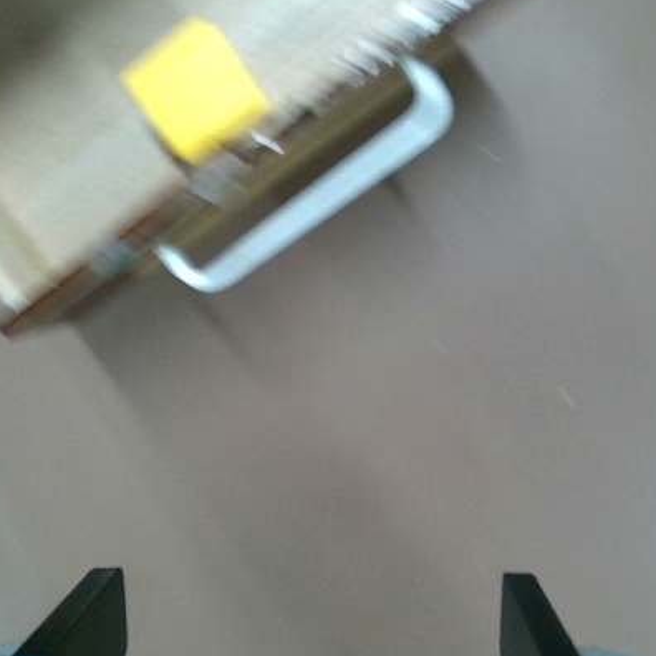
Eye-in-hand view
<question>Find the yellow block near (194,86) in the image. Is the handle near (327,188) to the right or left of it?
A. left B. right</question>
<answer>B</answer>
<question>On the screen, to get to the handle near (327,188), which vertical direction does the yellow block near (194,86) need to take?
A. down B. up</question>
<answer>A</answer>
